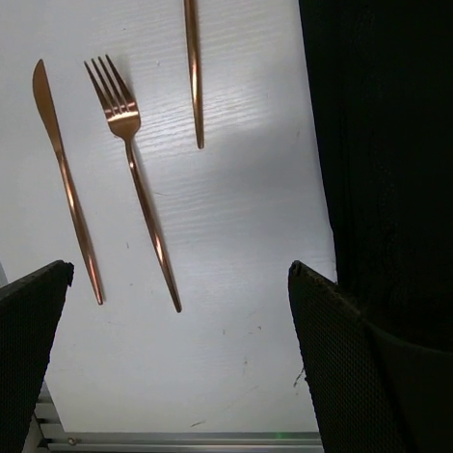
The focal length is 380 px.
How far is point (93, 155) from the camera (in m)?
0.311
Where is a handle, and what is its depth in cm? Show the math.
Pixel: (148, 211)
Opposite edges: (126, 140), (180, 311)
Apparent span = √((180 - 126)² + (311 - 140)²) = 179 px
Actual span ≈ 15.4 cm
Depth = focal length × actual span / apparent span = 380 × 15.4 / 179 = 32.7 cm
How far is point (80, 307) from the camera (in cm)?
36.1
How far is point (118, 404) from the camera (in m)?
0.388
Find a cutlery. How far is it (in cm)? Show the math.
Pixel: (41, 92)
Opposite edges: (35, 68), (99, 303)
Apparent span = √((99 - 35)² + (303 - 68)²) = 244 px
Actual span ≈ 20.7 cm
Depth = focal length × actual span / apparent span = 380 × 20.7 / 244 = 32.2 cm
